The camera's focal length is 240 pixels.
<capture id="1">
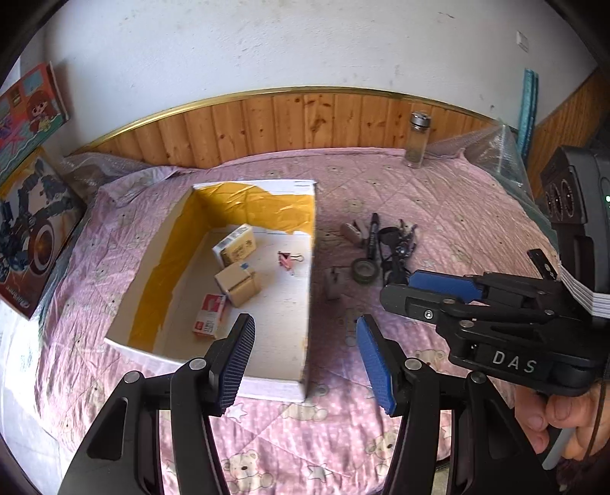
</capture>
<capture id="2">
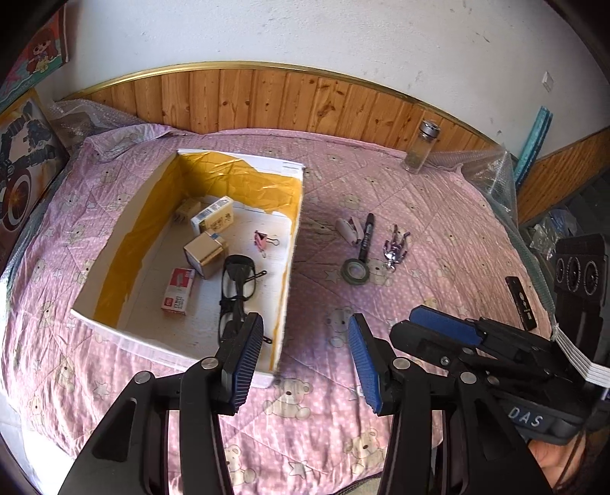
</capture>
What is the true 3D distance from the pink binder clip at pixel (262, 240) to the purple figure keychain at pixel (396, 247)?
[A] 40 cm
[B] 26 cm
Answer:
[B] 26 cm
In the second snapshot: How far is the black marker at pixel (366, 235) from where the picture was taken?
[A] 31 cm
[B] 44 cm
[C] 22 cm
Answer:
[B] 44 cm
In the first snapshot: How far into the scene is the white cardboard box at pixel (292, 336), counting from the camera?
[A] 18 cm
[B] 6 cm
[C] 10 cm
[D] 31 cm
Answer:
[D] 31 cm
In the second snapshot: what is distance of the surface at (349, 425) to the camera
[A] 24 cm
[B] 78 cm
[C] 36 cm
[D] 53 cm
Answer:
[A] 24 cm
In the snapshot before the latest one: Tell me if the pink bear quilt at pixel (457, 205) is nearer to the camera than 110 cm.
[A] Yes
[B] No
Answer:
[A] Yes
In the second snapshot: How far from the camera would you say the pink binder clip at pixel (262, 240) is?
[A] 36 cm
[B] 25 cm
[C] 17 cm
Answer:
[A] 36 cm
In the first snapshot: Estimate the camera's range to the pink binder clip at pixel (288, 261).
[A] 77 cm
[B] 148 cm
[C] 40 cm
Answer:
[C] 40 cm
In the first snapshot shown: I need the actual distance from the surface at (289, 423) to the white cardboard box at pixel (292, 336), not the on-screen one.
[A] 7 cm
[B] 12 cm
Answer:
[B] 12 cm
